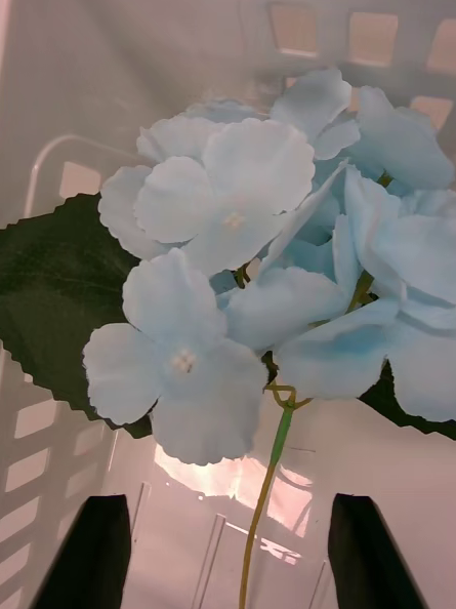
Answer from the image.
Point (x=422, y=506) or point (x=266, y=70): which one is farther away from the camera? point (x=422, y=506)
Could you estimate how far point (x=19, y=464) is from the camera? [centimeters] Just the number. 17.6
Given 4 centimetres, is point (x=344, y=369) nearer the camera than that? no
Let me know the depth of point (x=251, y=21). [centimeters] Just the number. 12.6
